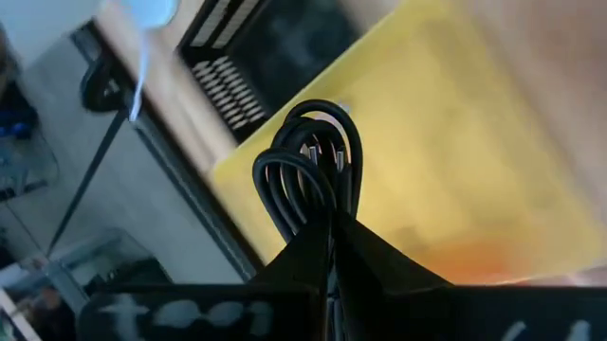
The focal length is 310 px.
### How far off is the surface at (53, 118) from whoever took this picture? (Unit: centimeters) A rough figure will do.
237

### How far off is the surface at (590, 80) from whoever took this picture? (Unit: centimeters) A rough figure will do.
19

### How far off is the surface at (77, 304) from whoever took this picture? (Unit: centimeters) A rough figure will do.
218

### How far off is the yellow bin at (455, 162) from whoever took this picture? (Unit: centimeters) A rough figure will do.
25

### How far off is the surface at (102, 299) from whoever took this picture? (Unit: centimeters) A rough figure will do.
4

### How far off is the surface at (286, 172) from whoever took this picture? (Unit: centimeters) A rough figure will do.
11

